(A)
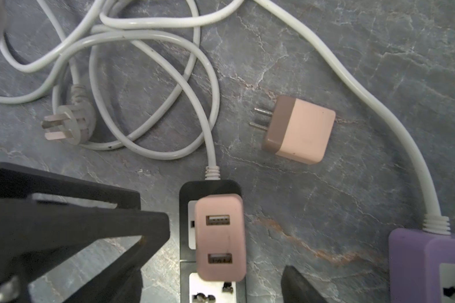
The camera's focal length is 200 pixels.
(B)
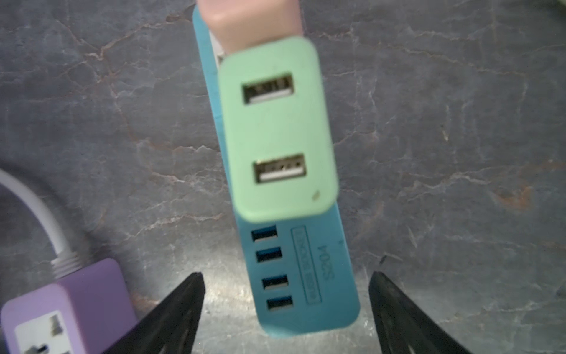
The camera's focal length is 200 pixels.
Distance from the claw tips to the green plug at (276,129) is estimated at 7.7 cm.
